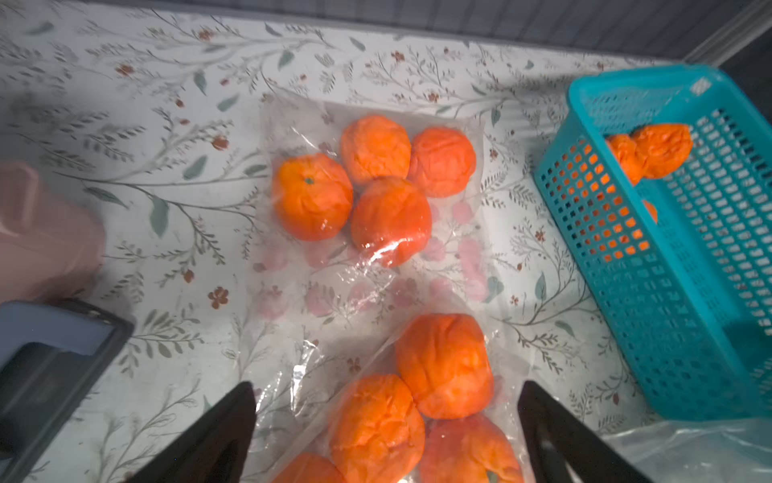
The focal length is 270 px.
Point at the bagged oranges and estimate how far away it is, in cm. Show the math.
Pixel: (442, 364)
Opposite edges: (400, 376), (488, 356)
Span in pixels = √((488 − 400)² + (376 − 356)²) = 90 px
Actual span ≈ 6.1 cm
Distance = focal length × actual span ÷ span in pixels = 270 × 6.1 ÷ 90 = 18.3 cm
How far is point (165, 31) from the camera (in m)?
0.310
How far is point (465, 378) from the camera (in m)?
0.175
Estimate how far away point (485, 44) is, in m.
0.423
